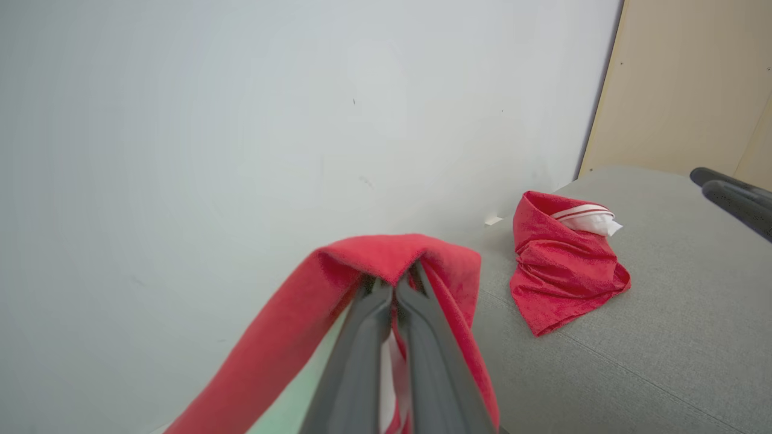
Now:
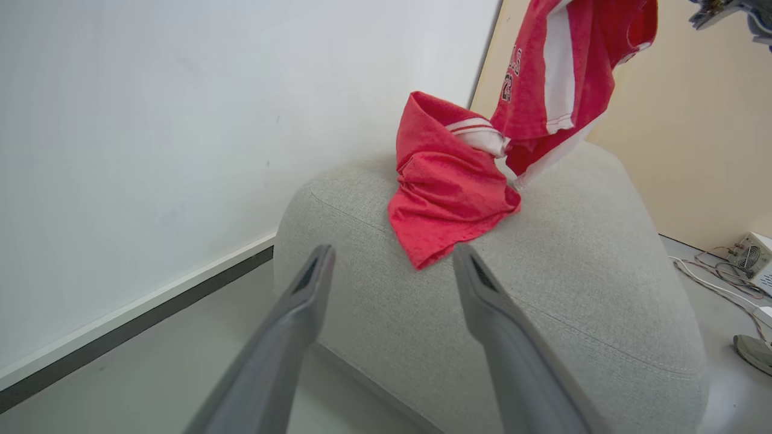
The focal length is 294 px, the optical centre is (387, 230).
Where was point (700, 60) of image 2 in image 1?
out of view
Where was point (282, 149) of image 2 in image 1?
[416, 222]
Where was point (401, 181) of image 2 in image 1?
[520, 262]
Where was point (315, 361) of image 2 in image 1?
hidden
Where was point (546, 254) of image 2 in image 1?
[654, 330]
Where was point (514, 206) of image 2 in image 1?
[623, 284]
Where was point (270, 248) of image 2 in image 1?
hidden
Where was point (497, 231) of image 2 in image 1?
[607, 307]
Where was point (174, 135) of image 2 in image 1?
[351, 226]
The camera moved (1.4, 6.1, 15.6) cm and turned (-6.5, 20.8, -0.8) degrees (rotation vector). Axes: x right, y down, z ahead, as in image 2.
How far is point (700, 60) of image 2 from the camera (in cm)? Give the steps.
In image 1: out of view, so can't triangulate
Depth by eye ~ 101.7 cm
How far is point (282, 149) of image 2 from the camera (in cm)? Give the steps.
In image 1: (416, 222)
Lens distortion: small
Corrected for the turn = (416, 222) rotated by (6.5, -20.8, 0.8) degrees = (307, 187)
Shift in y = 187 - 149 = 38 px
Pixels from centre = 187 - 230 = -43 px
Depth = (focal length * move down - pixels from centre * move ahead) / shift = (294 * 6.1 - (-43) * 15.6) / 38 = (1793.4 - (-670.8)) / 38 = 2464.2 / 38 = 64.8 cm
